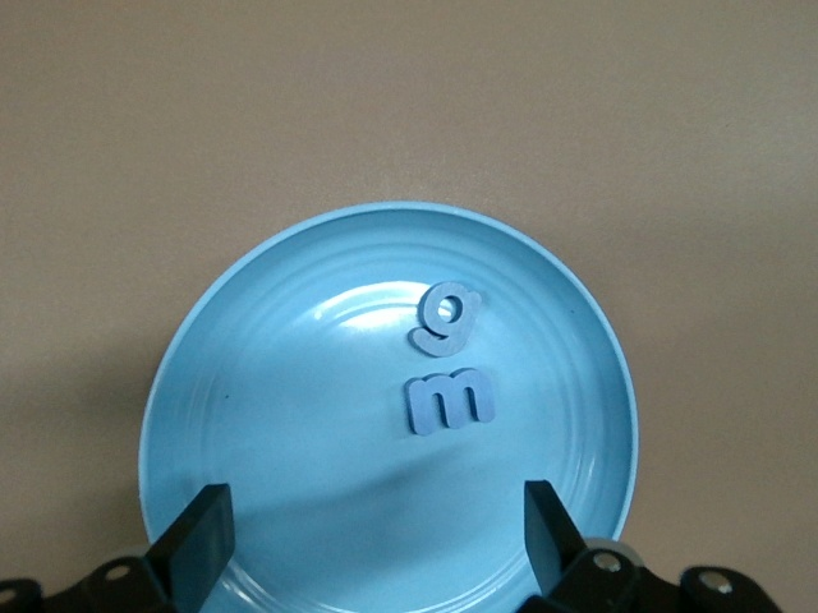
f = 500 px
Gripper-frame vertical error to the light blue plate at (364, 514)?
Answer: down 3.2 cm
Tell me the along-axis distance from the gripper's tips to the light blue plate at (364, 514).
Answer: roughly 4.0 cm
